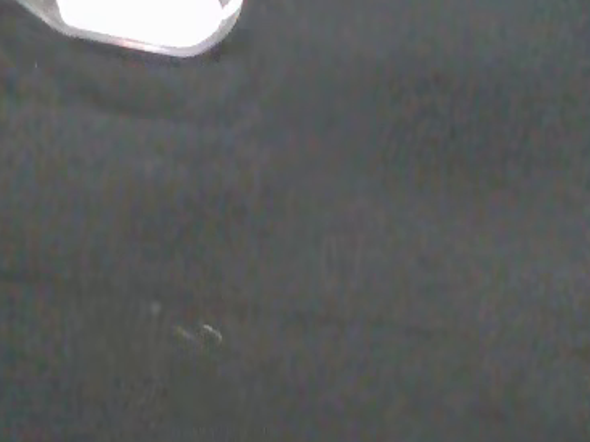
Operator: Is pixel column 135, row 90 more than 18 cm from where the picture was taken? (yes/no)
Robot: Yes
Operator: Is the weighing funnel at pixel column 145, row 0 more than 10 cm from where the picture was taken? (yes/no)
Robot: Yes
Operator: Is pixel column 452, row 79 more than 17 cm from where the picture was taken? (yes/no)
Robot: Yes
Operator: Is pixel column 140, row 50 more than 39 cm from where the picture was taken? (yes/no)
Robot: No
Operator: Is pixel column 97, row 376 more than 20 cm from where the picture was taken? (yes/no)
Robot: Yes
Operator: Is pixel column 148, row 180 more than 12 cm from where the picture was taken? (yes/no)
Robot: Yes
